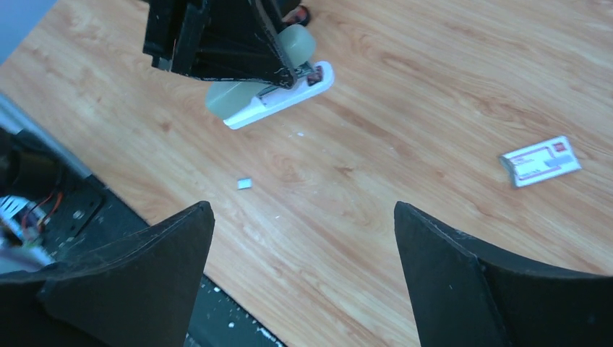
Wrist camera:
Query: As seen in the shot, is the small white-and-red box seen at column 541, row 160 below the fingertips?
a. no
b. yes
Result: a
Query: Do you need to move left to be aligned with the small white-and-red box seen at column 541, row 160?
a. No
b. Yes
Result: a
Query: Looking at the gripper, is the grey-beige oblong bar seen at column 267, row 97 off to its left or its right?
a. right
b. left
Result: b
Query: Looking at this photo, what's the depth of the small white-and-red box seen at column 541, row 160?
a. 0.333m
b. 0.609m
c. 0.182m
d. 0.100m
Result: a
